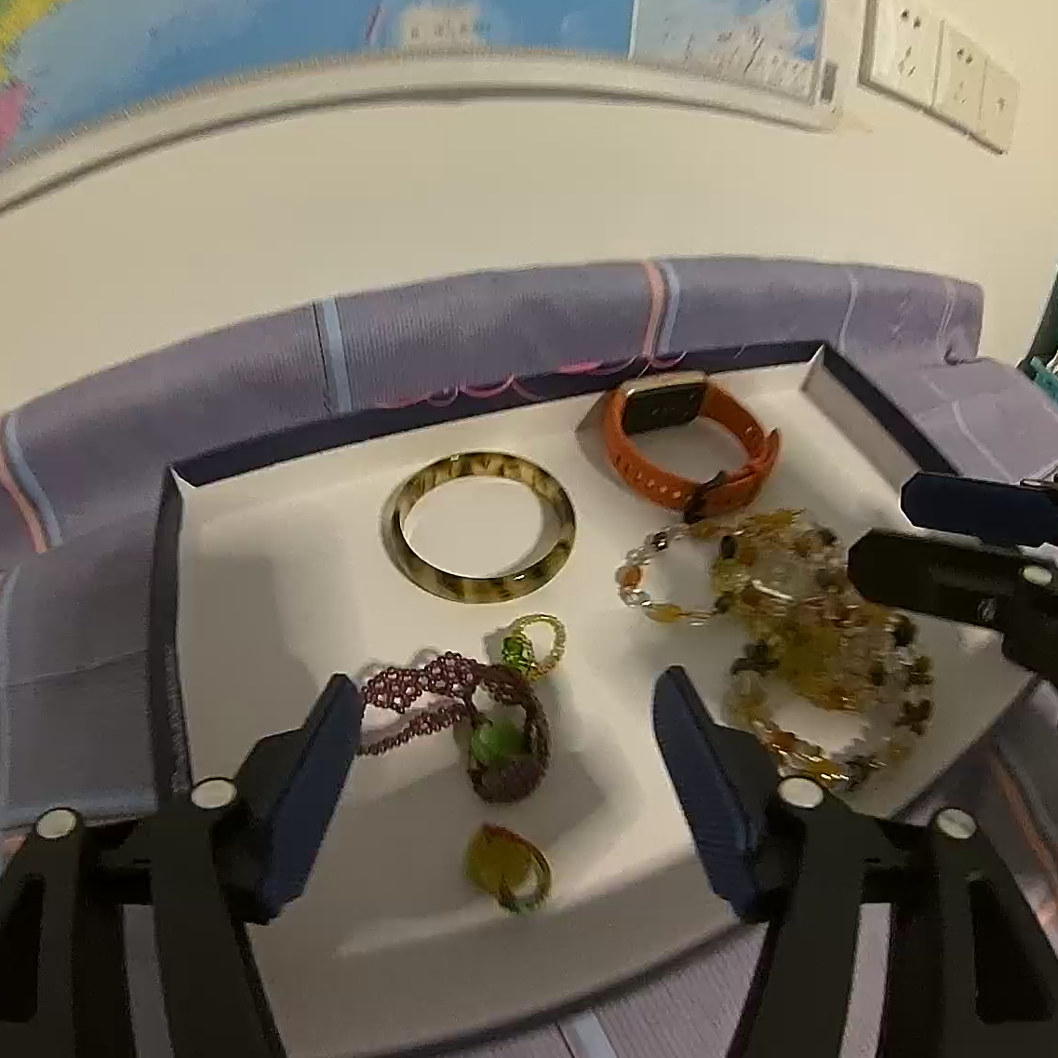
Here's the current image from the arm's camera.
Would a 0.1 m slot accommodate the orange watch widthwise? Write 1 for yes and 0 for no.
1
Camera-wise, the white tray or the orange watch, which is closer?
white tray
